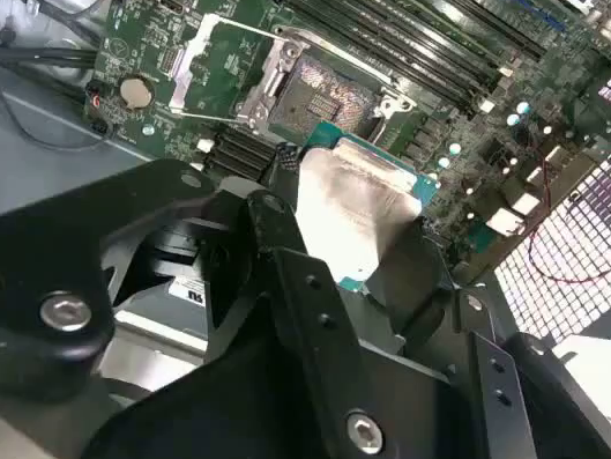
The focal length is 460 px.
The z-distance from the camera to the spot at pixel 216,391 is 65 mm.
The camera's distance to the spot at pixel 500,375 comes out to 88 mm.
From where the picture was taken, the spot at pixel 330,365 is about 68 mm away.
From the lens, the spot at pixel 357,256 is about 156 mm away.
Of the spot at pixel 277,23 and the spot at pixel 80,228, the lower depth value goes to the spot at pixel 80,228.
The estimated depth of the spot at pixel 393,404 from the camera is 77 mm.
